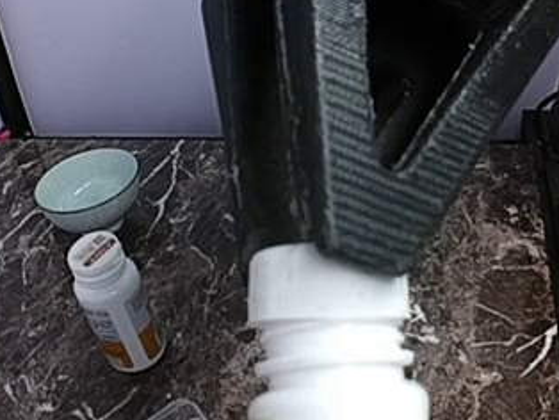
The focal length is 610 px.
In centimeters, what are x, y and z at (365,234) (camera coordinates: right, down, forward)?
(1.2, 0.3, 8.6)

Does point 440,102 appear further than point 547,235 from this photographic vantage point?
No

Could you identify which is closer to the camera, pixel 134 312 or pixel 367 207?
pixel 367 207

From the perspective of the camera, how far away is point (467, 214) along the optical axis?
0.56m

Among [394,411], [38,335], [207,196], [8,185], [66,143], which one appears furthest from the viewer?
[66,143]

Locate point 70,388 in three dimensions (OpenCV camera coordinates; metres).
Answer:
(-0.166, 0.142, 0.453)

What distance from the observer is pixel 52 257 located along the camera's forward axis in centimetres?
59.0

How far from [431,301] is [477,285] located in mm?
42

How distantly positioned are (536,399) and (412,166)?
0.36 m

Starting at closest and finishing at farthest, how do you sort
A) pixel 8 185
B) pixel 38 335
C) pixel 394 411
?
pixel 394 411, pixel 38 335, pixel 8 185

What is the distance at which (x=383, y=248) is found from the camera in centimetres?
8.7

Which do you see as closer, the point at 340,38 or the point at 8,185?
the point at 340,38

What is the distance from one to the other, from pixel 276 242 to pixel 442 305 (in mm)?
405

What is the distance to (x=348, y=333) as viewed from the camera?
0.09m

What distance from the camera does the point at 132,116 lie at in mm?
846

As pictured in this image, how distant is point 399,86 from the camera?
128 millimetres

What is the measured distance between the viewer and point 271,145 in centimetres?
10.3

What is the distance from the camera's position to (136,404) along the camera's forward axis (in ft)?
1.42

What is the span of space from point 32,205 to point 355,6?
652 mm

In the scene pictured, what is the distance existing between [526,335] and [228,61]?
1.267 feet

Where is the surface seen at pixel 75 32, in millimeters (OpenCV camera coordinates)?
(-283, -238, 785)

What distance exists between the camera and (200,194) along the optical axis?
0.64 metres

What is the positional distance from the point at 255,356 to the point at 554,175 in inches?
13.89
